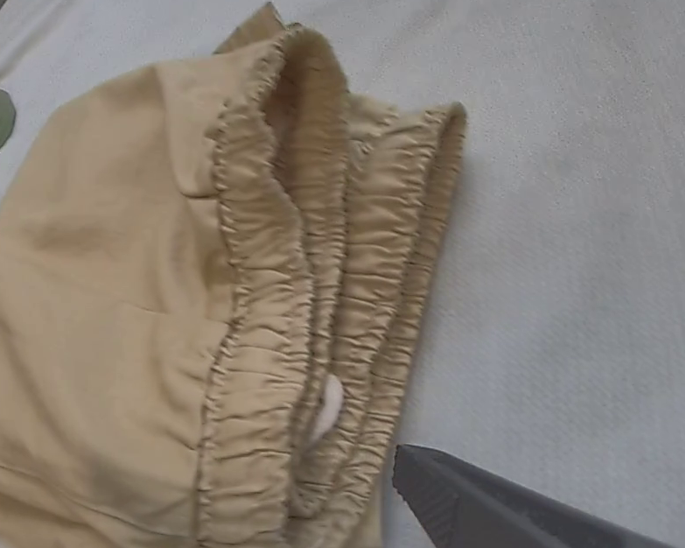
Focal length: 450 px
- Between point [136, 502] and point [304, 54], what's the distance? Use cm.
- 14.3 centimetres
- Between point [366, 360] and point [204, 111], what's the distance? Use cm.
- 10.7 centimetres
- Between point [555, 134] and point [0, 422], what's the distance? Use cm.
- 22.9 centimetres
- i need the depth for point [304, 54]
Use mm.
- 133 millimetres
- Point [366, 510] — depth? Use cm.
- 12.4 centimetres
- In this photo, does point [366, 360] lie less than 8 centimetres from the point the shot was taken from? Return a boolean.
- False
